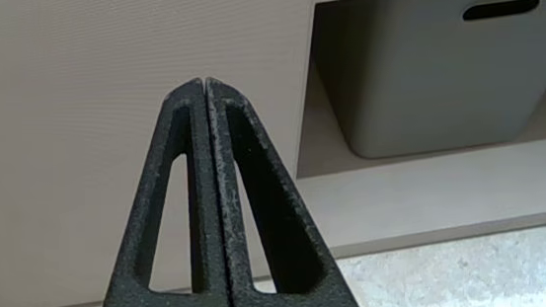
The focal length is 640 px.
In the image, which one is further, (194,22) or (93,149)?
(93,149)

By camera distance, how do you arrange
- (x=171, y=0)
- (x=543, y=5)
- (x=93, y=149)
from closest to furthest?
(x=171, y=0), (x=93, y=149), (x=543, y=5)

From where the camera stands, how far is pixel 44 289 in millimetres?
752

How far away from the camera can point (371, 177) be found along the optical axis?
35.59 inches

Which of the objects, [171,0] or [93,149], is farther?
[93,149]

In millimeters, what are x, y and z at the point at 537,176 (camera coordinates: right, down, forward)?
(336, 28, 924)

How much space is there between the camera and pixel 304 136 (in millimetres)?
933

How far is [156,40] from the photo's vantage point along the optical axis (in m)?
0.49

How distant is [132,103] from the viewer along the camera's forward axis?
1.771 feet

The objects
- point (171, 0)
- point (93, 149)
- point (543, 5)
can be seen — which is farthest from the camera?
point (543, 5)

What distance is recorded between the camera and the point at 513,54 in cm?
79.0

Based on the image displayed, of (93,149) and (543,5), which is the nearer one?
(93,149)

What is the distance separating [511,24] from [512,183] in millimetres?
250

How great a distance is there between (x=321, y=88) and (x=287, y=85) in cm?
42.5

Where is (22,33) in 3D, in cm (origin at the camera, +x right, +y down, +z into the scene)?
(-18.5, -8.9, 45.5)

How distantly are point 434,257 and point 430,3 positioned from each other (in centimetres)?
34.3

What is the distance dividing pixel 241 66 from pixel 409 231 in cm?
41.3

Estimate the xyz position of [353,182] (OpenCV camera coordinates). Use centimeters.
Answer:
(10.2, 3.7, 89.7)

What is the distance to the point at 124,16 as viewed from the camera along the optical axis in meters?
0.47

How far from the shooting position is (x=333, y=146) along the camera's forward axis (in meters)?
0.93

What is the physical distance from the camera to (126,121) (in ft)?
1.82

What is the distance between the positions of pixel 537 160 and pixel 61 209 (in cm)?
63.5

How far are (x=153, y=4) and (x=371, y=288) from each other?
0.51 metres
